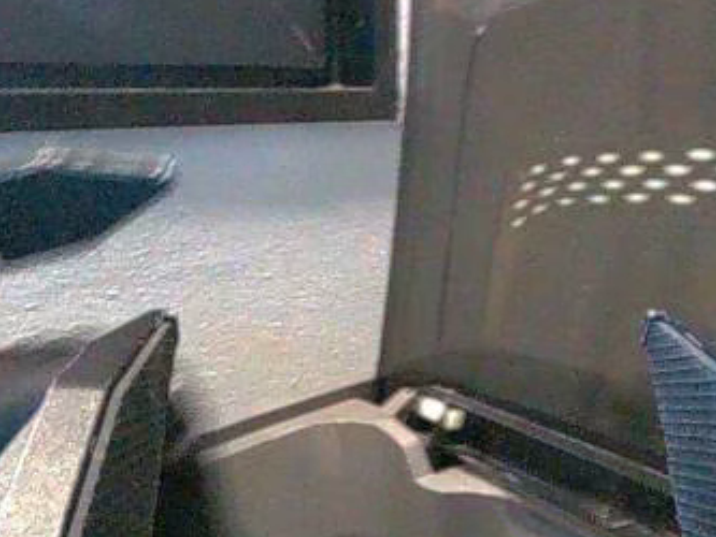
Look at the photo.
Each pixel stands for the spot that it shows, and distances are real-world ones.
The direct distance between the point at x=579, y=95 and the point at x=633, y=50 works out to 1.2 in.
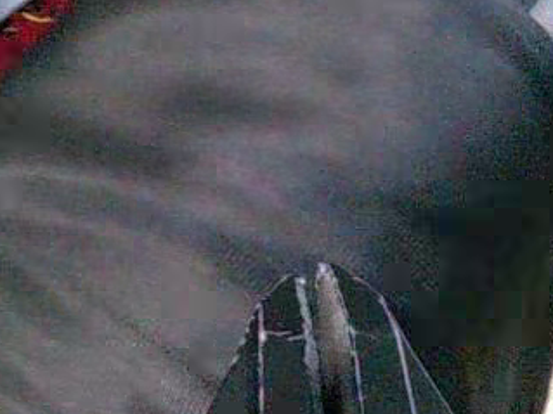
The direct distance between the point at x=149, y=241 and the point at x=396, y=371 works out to 2.2 in.
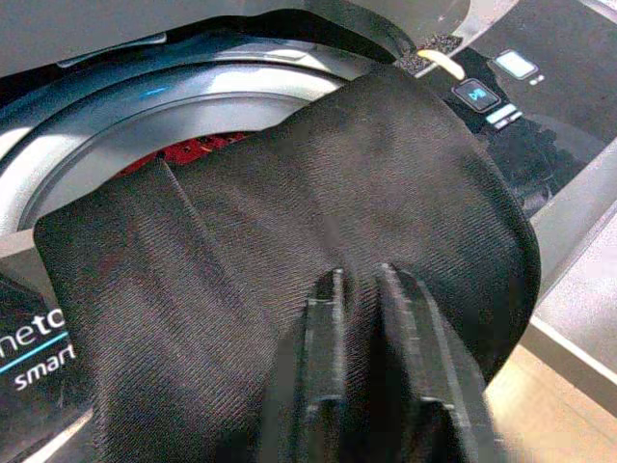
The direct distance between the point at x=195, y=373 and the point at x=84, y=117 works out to 11.6 in.
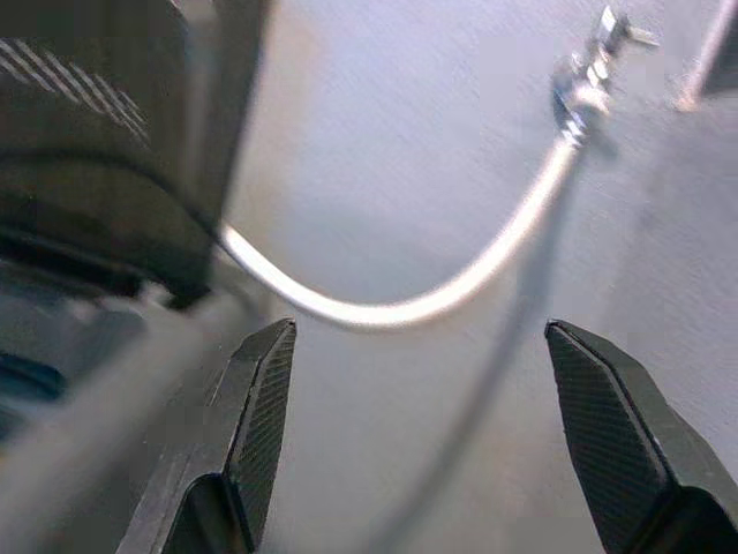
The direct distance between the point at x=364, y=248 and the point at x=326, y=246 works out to 1.3 in.
